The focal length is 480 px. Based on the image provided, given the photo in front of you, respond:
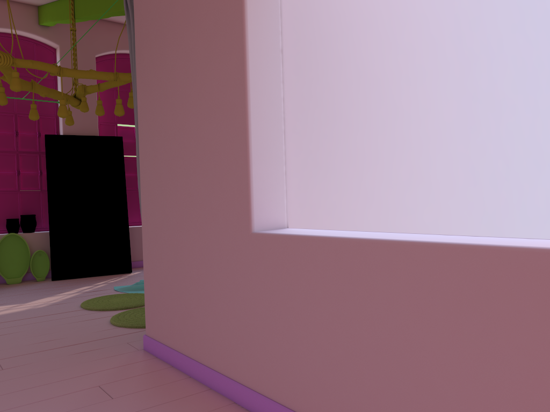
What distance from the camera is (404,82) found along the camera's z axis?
3297 mm

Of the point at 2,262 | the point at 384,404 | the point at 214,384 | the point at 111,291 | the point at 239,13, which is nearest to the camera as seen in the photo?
the point at 384,404

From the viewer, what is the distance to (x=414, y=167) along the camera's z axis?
11.0 ft

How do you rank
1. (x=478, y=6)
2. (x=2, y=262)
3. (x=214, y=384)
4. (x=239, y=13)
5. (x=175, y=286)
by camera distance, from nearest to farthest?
(x=239, y=13), (x=214, y=384), (x=175, y=286), (x=478, y=6), (x=2, y=262)

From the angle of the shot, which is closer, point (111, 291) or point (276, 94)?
point (276, 94)

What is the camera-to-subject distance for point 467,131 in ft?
12.4

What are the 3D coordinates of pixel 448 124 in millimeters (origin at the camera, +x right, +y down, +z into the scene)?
(1318, -661, 3624)

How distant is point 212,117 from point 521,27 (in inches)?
130

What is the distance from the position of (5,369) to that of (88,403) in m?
0.98

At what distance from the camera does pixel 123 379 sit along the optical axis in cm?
296

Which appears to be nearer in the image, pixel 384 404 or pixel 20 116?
pixel 384 404

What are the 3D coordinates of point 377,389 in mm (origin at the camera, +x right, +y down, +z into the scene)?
(386, 671, 1795)

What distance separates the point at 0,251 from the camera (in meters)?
6.82

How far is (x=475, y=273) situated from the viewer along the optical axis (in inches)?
57.8

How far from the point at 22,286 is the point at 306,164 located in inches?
216

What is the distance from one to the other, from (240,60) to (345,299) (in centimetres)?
132

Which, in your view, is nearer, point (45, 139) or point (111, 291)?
point (111, 291)

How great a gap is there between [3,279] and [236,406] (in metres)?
5.75

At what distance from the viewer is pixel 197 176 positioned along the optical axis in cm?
283

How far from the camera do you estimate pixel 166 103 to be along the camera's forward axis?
123 inches

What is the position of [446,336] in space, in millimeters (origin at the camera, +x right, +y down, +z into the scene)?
(559, 408, 1556)

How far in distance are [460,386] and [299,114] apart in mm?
1687

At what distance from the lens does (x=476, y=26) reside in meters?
3.87
